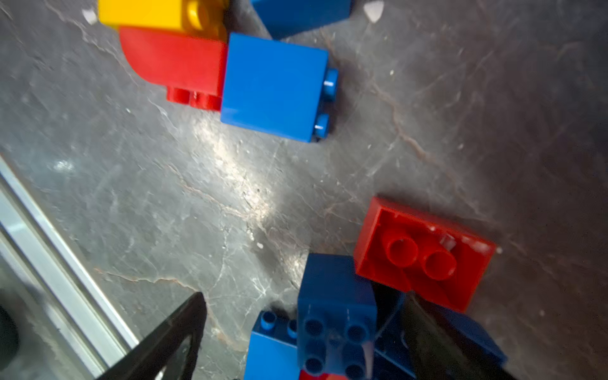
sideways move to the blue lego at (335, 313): 15 millimeters right.
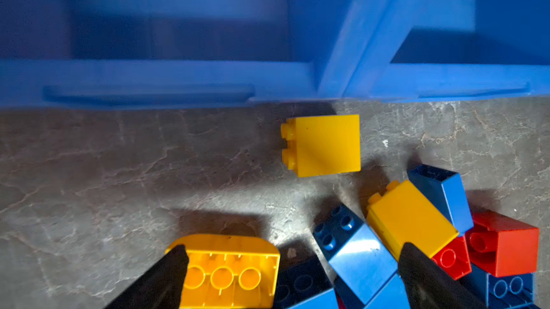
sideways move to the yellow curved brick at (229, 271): 37 millimeters left.
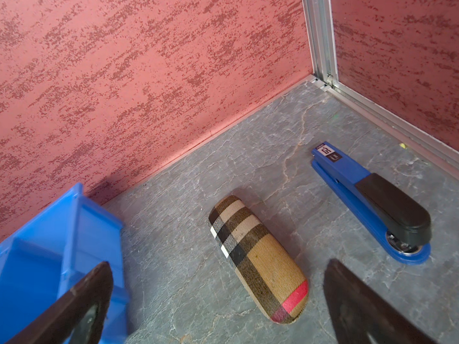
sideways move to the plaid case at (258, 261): 51 millimeters right.
